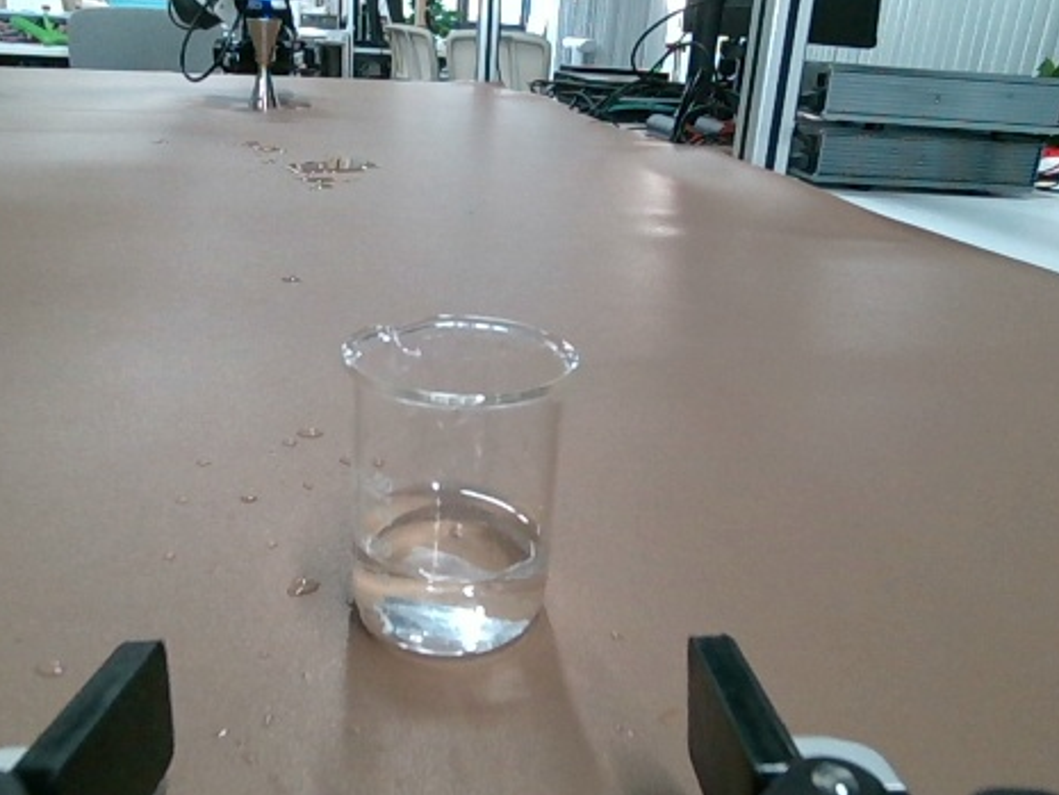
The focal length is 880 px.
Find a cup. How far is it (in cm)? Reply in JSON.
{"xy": [463, 534], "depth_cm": 18.5}
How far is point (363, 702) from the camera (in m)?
0.18
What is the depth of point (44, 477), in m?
0.25
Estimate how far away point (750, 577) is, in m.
0.22
